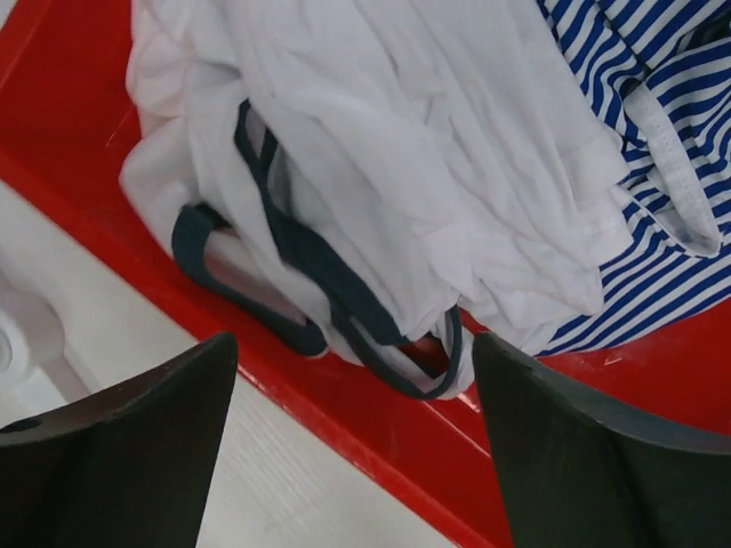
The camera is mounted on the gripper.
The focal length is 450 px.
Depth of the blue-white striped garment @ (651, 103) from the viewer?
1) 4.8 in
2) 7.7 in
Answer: 2)
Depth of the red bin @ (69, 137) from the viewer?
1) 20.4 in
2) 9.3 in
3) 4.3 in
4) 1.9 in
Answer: 2)
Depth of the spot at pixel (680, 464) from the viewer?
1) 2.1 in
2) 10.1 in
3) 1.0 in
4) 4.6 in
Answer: 1)
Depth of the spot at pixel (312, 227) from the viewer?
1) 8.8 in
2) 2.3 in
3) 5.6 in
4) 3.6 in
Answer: 1)
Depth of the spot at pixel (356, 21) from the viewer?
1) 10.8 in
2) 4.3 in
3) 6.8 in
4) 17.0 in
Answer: 3)
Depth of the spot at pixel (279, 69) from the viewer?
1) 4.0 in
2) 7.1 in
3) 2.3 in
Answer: 2)
